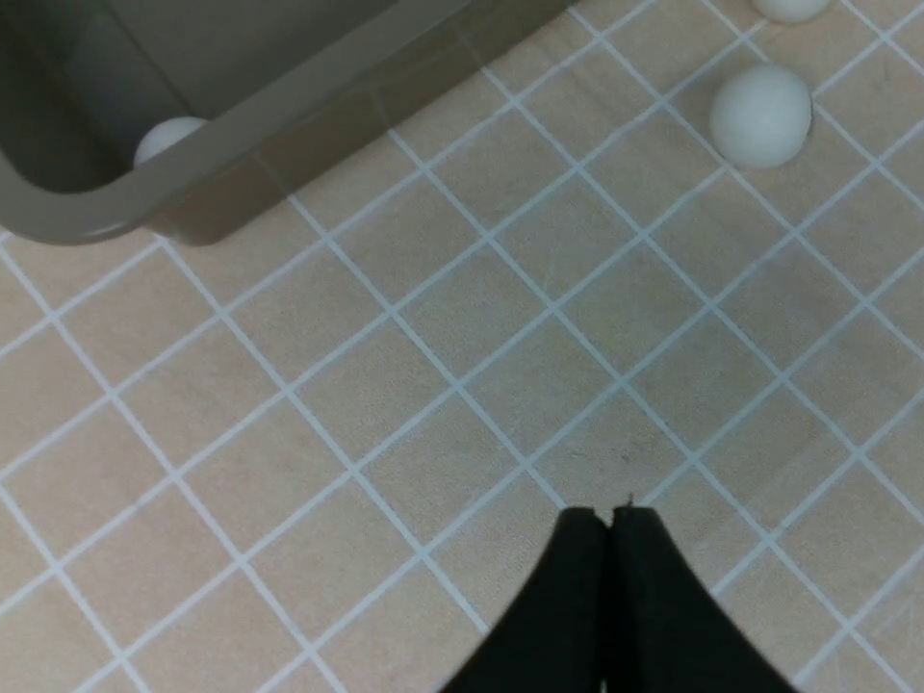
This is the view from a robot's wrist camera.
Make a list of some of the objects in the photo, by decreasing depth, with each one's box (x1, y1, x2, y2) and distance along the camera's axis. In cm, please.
1. white egg: [709, 64, 812, 169]; 32.8 cm
2. white egg: [134, 116, 207, 167]; 30.9 cm

